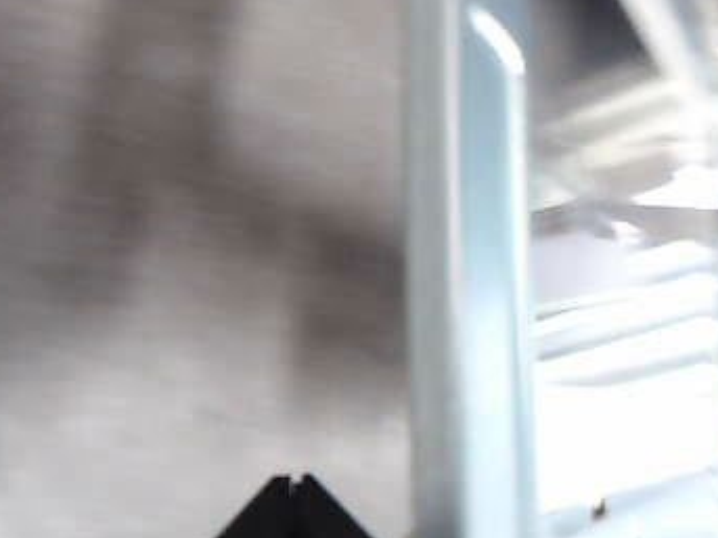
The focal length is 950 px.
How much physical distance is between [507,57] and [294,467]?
101mm

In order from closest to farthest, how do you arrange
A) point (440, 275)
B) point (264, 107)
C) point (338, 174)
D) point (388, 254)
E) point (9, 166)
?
point (9, 166) < point (440, 275) < point (264, 107) < point (338, 174) < point (388, 254)

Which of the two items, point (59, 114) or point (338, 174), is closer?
point (59, 114)

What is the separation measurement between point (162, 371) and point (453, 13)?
8.0 centimetres

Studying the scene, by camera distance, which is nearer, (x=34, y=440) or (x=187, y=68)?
(x=34, y=440)

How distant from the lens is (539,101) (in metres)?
0.271

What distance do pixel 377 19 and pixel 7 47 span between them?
109 millimetres

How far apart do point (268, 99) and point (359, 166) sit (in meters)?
0.041

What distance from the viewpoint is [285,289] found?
20.2 centimetres

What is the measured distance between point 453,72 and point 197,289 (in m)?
0.060

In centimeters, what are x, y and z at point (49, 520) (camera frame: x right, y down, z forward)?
(-5.0, 4.0, 14.9)

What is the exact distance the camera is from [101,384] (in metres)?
0.155

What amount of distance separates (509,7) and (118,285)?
10.7 cm

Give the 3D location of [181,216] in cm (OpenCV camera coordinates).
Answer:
(-3.2, -0.9, 16.8)

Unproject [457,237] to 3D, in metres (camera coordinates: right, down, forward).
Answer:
(0.016, -0.005, 0.154)

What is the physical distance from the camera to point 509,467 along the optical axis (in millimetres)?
169

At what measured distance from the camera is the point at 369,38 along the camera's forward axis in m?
0.218

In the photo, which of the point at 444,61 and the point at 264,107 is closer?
the point at 444,61

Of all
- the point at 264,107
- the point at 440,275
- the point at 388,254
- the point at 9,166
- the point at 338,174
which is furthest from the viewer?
the point at 388,254

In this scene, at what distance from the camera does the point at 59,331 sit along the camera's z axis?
0.475 feet

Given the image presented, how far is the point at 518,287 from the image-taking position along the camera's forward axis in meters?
0.174

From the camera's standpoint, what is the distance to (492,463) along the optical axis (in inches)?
6.32

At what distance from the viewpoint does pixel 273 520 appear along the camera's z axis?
112 mm
